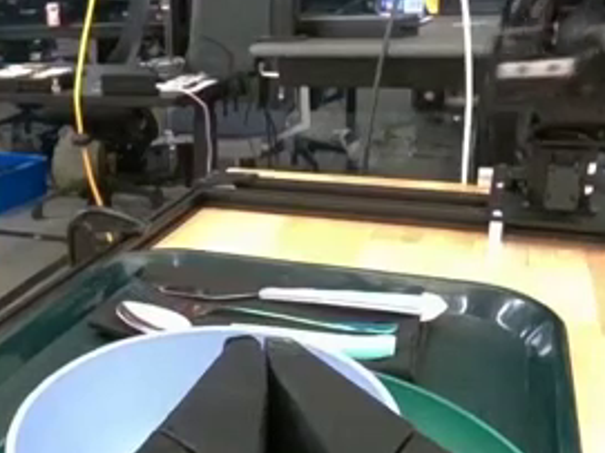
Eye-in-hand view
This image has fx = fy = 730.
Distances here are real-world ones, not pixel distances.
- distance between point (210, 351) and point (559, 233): 0.483 metres
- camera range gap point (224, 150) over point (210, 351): 2.460 metres
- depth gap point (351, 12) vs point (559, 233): 0.563 metres
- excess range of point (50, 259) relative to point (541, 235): 2.130 metres
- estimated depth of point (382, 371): 0.481 metres
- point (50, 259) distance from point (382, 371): 2.643 metres
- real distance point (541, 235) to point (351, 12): 0.691 metres
